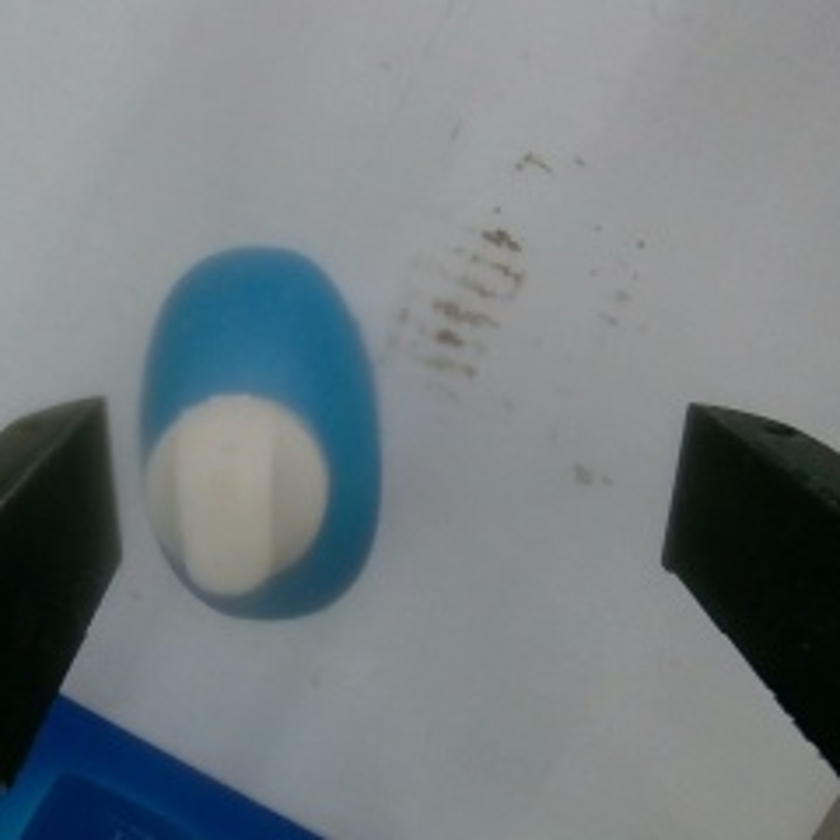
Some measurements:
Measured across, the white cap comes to 0.033 m.
